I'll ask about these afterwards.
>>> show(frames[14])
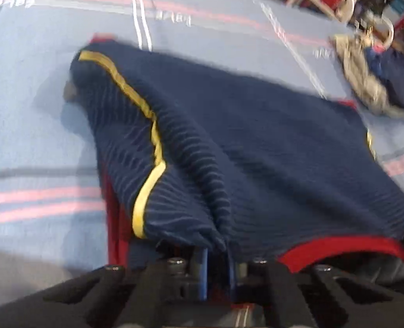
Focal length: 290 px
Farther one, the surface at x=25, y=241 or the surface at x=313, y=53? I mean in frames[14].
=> the surface at x=313, y=53
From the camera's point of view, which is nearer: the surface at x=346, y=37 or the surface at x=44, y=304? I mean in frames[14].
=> the surface at x=44, y=304
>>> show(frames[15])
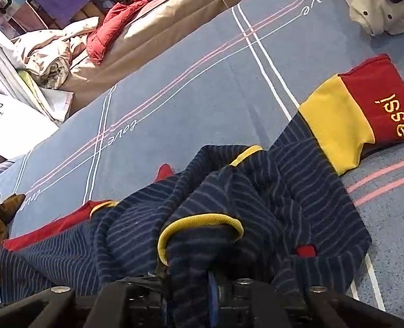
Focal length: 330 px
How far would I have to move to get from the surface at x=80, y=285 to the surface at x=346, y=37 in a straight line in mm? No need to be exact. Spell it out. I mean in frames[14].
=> seven hundred fourteen millimetres
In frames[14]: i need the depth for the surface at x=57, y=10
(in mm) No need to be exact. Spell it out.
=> two hundred ninety-three millimetres
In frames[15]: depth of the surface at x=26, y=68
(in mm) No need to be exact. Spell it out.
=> one thousand two hundred ten millimetres
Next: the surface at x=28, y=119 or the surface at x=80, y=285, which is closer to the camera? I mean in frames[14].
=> the surface at x=80, y=285
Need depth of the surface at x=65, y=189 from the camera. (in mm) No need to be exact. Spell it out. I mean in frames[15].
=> five hundred three millimetres
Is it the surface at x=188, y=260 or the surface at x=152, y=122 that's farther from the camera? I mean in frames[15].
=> the surface at x=152, y=122
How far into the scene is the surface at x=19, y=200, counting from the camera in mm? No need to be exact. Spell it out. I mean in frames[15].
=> five hundred ninety-four millimetres
